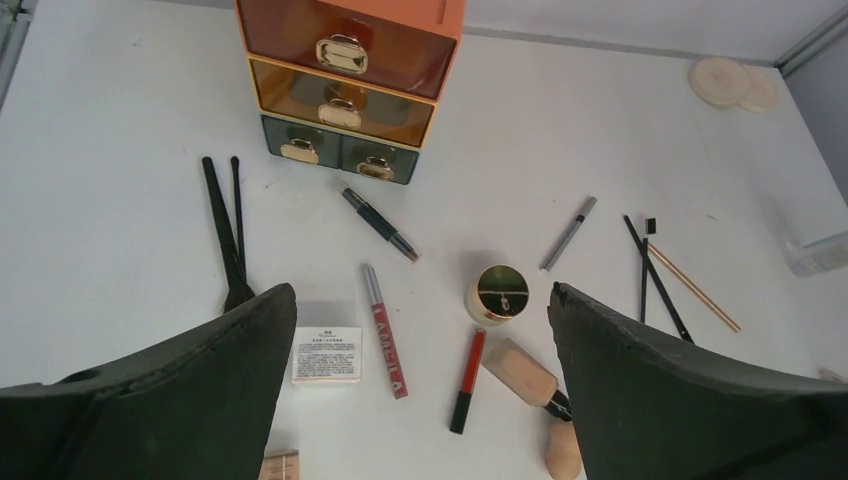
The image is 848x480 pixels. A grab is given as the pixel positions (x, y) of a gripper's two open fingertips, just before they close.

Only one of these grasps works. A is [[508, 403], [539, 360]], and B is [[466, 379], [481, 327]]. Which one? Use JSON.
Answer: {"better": "A", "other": "misses"}

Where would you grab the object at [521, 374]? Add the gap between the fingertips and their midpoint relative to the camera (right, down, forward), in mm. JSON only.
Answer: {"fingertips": [[503, 409], [540, 353]], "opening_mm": 72, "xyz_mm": [98, 141, 437]}

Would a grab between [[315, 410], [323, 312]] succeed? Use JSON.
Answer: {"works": true}

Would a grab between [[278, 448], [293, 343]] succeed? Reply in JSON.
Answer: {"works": false, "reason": "finger_hits_object"}

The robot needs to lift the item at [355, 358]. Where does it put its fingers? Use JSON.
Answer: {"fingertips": [[287, 359], [370, 358]]}

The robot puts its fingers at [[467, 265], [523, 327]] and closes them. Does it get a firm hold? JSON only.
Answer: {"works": true}

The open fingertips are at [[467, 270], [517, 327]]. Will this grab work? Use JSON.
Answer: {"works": true}

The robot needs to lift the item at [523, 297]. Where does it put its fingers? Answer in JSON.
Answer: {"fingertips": [[471, 270], [514, 327]]}

